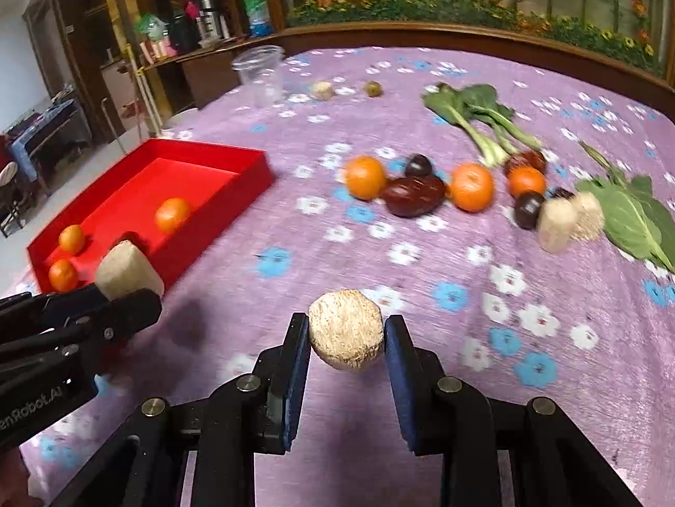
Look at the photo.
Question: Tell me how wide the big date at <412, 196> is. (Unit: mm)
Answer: 30 mm

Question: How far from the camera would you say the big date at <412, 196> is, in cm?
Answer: 22.5 cm

